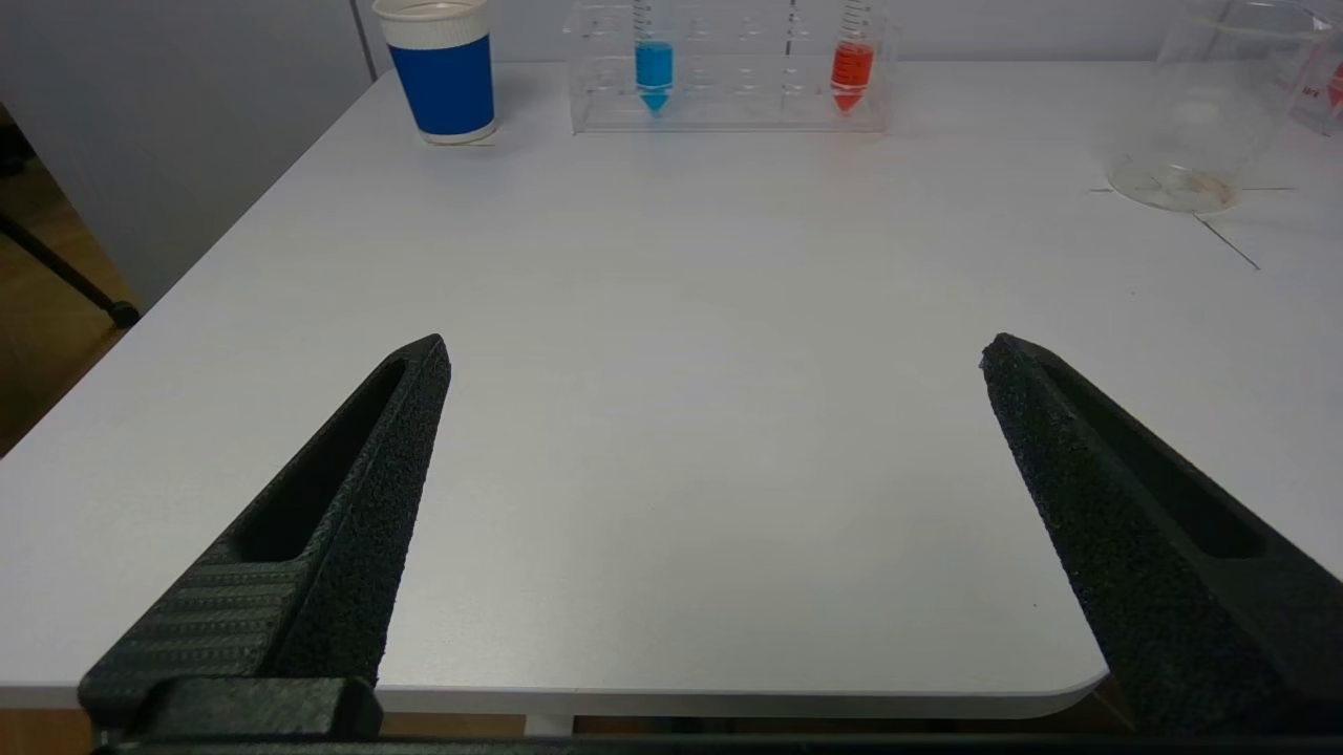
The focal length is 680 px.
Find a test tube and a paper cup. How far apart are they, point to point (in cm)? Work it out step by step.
Test tube: pixel (655, 56), depth ≈ 50.3 cm
Paper cup: pixel (449, 111), depth ≈ 49.6 cm
Offset in the image plane ≈ 15.8 cm
Depth offset = 50.3 - 49.6 = 0.7 cm
Distance = √(offset in the image plane² + depth offset²) = √(15.8² + 0.7²) = 15.8 cm
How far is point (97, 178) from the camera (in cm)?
80.0
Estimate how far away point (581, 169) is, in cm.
47.7
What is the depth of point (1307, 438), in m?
0.277
